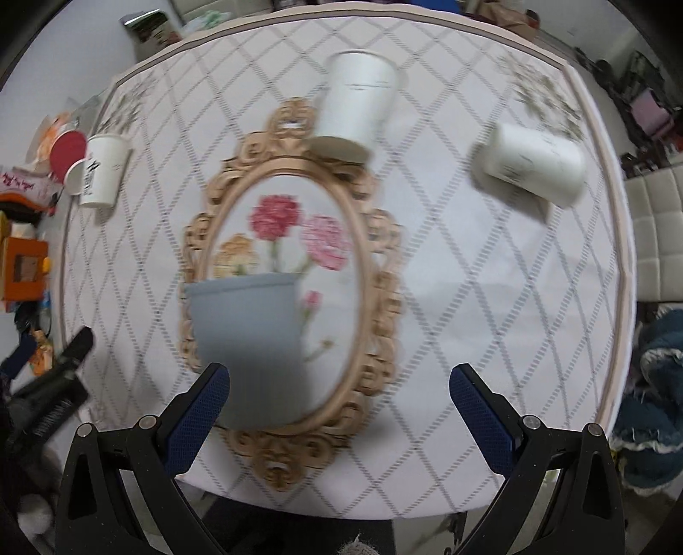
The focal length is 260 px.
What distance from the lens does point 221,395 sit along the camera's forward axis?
10.0 centimetres

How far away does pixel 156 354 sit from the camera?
230 mm

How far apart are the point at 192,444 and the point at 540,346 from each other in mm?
279

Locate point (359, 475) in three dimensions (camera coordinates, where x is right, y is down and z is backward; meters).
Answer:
(0.019, 0.181, -0.211)

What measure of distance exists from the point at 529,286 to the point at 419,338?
0.396 feet

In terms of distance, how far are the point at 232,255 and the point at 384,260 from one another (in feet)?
0.436

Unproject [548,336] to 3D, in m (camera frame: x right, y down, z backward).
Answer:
(0.207, 0.046, -0.197)

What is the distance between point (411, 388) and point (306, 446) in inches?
4.41

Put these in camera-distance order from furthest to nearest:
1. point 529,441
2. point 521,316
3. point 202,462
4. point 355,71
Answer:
1. point 202,462
2. point 521,316
3. point 355,71
4. point 529,441

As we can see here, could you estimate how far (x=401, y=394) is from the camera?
20.9cm

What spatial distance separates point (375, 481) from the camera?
21.0 cm

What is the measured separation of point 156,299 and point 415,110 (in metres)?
0.329

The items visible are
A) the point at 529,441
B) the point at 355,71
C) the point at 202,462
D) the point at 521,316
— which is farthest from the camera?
the point at 202,462

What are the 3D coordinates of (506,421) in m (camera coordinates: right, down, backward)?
(0.054, 0.042, -0.065)

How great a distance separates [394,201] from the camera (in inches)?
8.29

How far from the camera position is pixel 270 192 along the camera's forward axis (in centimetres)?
21.9

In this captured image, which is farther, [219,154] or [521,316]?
[219,154]

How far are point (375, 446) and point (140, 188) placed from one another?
15.05 inches

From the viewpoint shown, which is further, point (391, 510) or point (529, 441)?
point (391, 510)

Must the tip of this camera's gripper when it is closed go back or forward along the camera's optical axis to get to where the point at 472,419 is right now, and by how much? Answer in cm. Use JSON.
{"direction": "back", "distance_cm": 4.3}

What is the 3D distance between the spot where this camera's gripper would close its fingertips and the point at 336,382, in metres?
0.093

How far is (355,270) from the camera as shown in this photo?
213 mm

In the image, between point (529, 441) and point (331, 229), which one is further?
point (331, 229)

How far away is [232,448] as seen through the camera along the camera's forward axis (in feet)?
0.725

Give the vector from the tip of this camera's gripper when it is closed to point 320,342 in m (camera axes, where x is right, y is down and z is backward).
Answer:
(-0.017, 0.007, -0.085)

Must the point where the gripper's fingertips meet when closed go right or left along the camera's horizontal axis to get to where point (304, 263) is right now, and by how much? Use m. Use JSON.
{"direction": "left", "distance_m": 0.030}

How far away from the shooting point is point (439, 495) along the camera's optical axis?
20.4 cm
